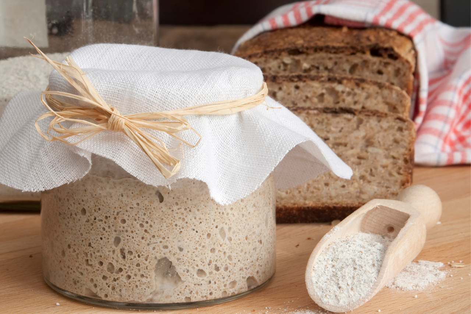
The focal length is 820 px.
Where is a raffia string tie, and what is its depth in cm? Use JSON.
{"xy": [124, 122], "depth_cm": 32.4}
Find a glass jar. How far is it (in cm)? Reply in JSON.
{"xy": [154, 242], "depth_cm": 34.0}
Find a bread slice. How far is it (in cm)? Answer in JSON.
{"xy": [335, 53], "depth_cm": 50.2}
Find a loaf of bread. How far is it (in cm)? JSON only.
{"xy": [344, 110], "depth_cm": 47.6}
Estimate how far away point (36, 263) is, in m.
0.40
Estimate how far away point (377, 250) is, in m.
0.36
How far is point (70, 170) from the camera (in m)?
0.34
